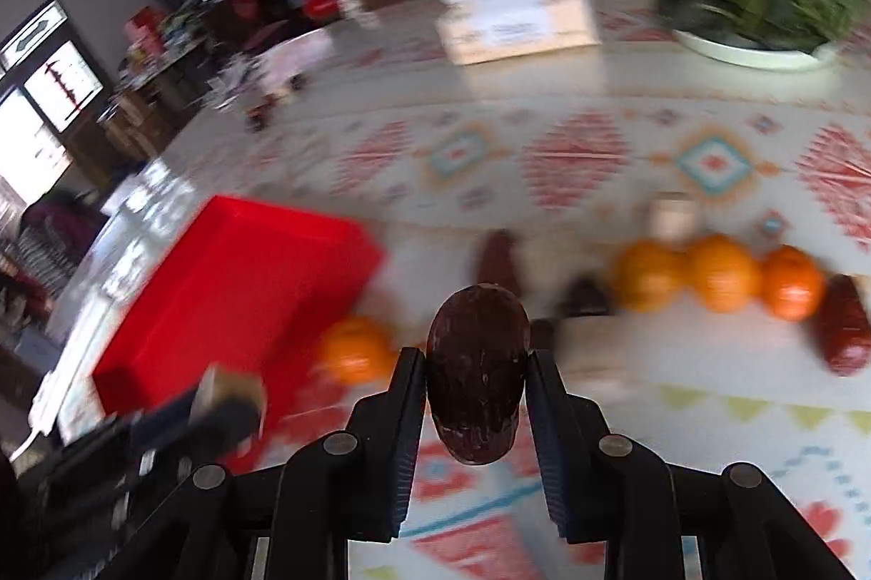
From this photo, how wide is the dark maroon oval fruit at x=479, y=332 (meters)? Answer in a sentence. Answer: For the dark maroon oval fruit at x=479, y=332, the width is 0.026 m.
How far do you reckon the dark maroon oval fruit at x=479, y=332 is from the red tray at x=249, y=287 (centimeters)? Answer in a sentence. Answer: As the crow flies, the dark maroon oval fruit at x=479, y=332 to the red tray at x=249, y=287 is 27.2 cm.
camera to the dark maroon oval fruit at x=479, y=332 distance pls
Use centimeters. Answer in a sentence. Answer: Seen from the camera, the dark maroon oval fruit at x=479, y=332 lies at a depth of 11.3 cm.
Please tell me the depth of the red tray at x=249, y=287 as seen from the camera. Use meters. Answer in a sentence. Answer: The depth of the red tray at x=249, y=287 is 0.318 m.
